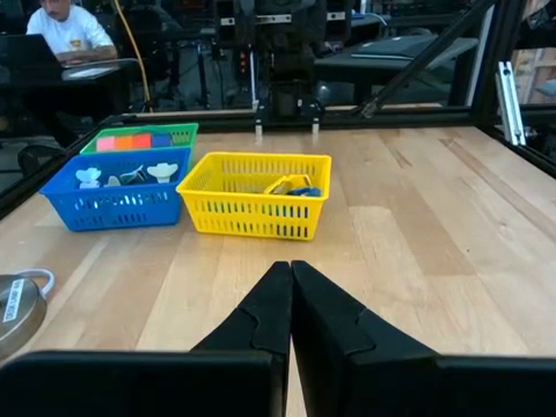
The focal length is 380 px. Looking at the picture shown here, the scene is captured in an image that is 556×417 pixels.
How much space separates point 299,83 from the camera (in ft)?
2.262

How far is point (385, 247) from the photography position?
14.82 inches

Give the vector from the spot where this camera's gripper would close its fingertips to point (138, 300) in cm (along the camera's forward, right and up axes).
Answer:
(20.1, -12.2, -5.8)

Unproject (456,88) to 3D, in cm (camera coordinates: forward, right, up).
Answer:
(74.3, 34.2, 23.0)

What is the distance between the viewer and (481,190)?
0.481 meters

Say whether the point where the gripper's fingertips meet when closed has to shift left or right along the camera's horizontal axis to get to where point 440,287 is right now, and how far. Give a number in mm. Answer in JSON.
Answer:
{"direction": "right", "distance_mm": 133}

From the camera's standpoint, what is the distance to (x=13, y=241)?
39.5cm

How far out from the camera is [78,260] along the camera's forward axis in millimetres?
363

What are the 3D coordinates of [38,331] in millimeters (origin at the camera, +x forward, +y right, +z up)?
(278, -188, -97)

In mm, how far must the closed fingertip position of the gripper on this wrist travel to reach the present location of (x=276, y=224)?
265

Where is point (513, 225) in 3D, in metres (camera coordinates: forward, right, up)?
(0.408, 0.246, -0.018)

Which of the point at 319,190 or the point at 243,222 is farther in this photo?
the point at 319,190

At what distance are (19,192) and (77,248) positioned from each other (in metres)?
0.189

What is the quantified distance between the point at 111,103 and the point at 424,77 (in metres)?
1.837

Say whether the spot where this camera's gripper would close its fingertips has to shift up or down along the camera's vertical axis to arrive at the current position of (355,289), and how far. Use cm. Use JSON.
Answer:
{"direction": "down", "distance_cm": 4.8}

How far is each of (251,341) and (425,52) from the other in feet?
2.299

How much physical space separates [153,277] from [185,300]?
0.048 meters

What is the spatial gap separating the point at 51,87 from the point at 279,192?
7.017ft

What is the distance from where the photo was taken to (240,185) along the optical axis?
0.481 m

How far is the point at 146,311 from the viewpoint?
29.9 cm

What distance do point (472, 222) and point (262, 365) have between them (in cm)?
43.3

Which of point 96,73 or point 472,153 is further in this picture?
point 96,73

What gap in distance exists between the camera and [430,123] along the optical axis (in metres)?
0.719

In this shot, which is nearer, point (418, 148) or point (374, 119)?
point (418, 148)

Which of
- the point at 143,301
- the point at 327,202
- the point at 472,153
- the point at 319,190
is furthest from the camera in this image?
the point at 472,153

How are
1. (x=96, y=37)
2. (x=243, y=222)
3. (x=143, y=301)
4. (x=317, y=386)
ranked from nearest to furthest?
(x=317, y=386)
(x=143, y=301)
(x=243, y=222)
(x=96, y=37)

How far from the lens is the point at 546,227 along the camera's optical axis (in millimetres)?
402
